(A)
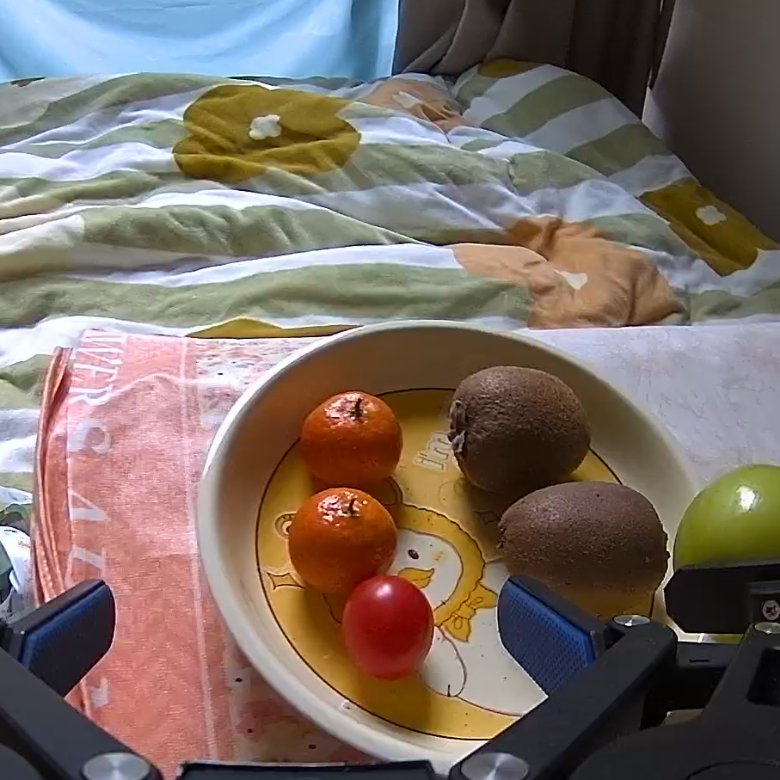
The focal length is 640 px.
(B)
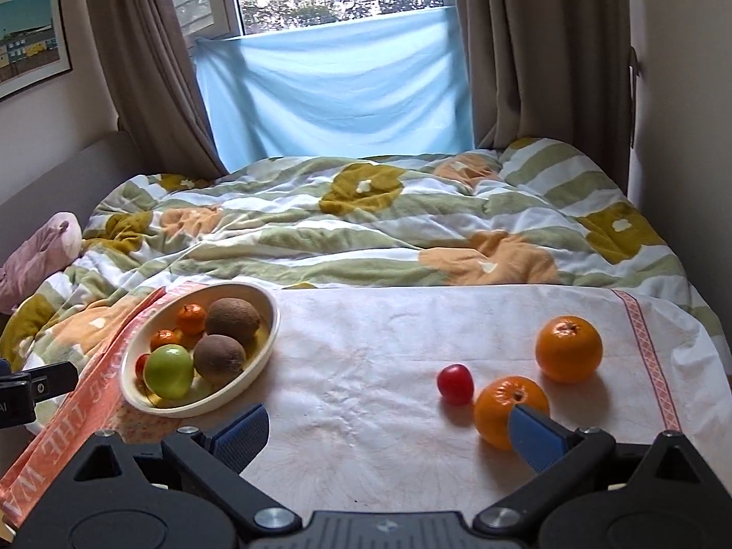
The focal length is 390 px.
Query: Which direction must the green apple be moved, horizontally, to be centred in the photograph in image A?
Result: left
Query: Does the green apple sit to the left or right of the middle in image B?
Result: left
